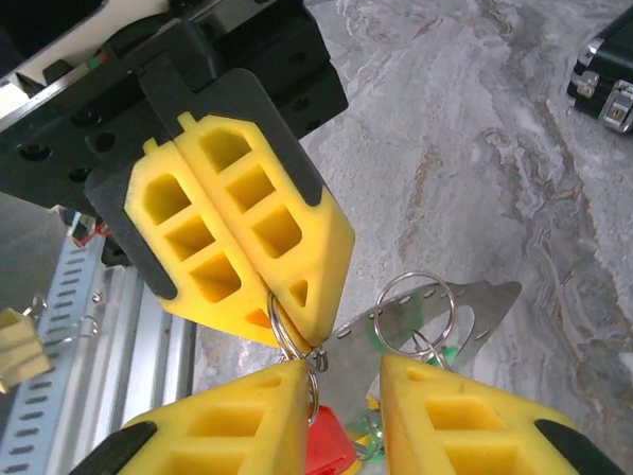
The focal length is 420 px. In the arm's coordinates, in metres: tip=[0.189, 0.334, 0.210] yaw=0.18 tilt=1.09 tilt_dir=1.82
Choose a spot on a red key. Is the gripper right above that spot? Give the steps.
Red key: at (329, 458)
Going straight down, the gripper lands at: (385, 471)
Offset right in the picture ≈ -0.009 m
Offset up in the picture ≈ -0.012 m (as if seen from straight overhead; perspective puts the point's pixel above the landing spot)
Picture right, in the arm's axes = (cos(yaw), sin(yaw)) = (cos(0.18), sin(0.18)) = (0.984, 0.179)
Picture up, in the arm's axes = (-sin(yaw), cos(yaw)) = (-0.179, 0.984)
Move = offset right · picture right + offset up · picture up = -0.009 · (0.984, 0.179) + (-0.012) · (-0.179, 0.984) = (-0.007, -0.013) m
Goal = tip + move = (0.189, 0.334) + (-0.007, -0.013) = (0.182, 0.321) m
Distance to move = √((-0.007)² + (-0.013)²) = 0.015 m
Lined up (within 0.02 m)? 0.015 < 0.02, so yes
